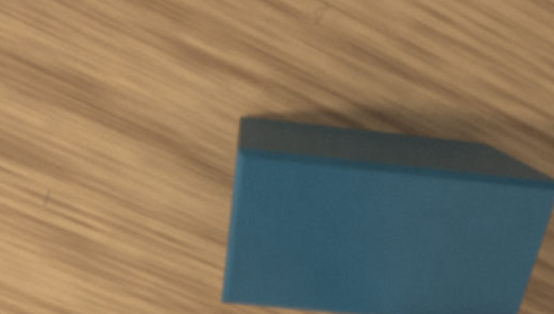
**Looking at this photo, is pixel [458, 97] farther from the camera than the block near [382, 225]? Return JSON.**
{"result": true}

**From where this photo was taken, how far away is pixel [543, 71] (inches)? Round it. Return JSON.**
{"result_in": 5}

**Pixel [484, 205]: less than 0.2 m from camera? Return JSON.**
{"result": true}

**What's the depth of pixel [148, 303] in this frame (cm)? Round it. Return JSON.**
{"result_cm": 13}

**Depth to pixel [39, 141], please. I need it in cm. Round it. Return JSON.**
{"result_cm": 12}

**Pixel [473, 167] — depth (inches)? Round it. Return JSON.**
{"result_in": 4}

